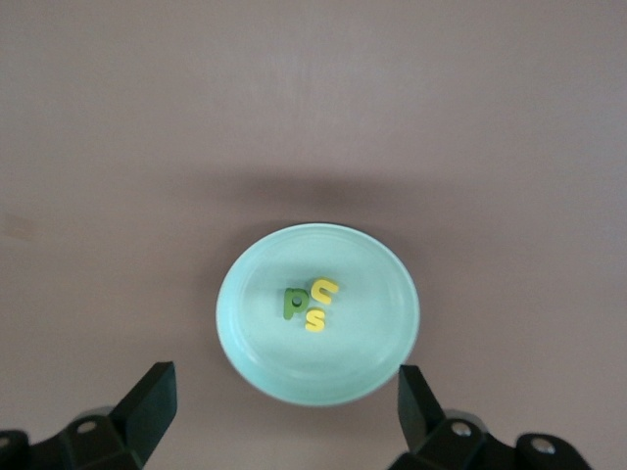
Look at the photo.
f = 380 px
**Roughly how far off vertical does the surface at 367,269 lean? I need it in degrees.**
Approximately 78°

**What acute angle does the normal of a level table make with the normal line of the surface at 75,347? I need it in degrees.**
Approximately 0°

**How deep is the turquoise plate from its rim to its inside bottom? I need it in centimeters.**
Approximately 2.2 cm

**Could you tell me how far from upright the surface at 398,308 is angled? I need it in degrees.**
Approximately 55°

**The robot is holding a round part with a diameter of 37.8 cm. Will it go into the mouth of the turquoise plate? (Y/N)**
N

